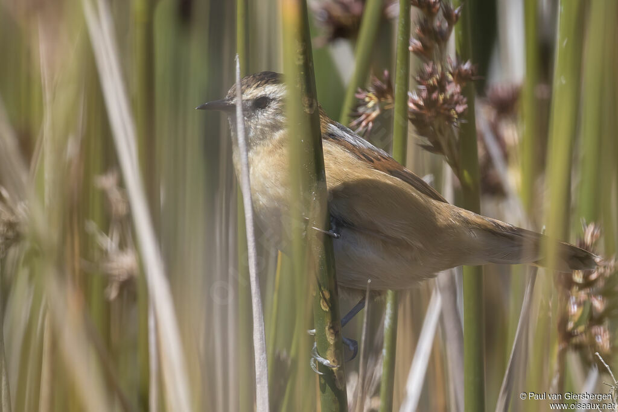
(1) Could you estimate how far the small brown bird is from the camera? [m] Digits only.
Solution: 0.266
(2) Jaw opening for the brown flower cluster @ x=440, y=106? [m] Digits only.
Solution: 0.017
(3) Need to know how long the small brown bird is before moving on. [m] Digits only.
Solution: 0.132
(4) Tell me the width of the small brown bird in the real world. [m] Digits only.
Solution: 0.041
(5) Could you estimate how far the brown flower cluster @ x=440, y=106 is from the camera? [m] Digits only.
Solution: 0.242
